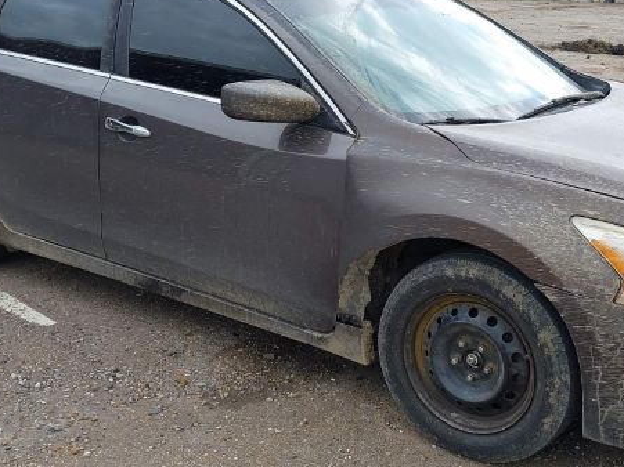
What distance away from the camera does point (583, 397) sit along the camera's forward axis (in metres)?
2.74

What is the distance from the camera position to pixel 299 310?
3387 millimetres

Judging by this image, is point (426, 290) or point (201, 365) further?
point (201, 365)

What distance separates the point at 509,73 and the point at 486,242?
1.26 metres

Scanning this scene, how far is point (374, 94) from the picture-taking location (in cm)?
325

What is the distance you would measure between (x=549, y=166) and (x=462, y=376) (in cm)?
79

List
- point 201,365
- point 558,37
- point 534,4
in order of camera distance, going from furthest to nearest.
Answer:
1. point 534,4
2. point 558,37
3. point 201,365

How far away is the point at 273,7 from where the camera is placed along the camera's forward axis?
3.49m

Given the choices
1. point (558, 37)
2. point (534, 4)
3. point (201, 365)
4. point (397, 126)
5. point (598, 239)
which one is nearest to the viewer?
point (598, 239)

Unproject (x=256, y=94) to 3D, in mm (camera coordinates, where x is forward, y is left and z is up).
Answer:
(3154, 193, 493)

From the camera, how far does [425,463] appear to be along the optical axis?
306 centimetres

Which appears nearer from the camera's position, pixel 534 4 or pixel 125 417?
pixel 125 417

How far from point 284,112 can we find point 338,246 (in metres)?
0.52

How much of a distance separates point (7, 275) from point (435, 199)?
110 inches

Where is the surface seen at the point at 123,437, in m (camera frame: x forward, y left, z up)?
(3.27, 0.68, -0.74)

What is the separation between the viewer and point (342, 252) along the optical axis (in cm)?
318

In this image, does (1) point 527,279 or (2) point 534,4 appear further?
(2) point 534,4

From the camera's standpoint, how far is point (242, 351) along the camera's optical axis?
155 inches

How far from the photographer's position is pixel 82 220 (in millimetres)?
4088

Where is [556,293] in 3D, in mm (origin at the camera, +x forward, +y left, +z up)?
(2673, -759, -187)

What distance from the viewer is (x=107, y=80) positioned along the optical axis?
12.8 feet

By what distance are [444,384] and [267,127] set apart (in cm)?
117

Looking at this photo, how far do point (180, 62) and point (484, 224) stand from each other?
156 cm
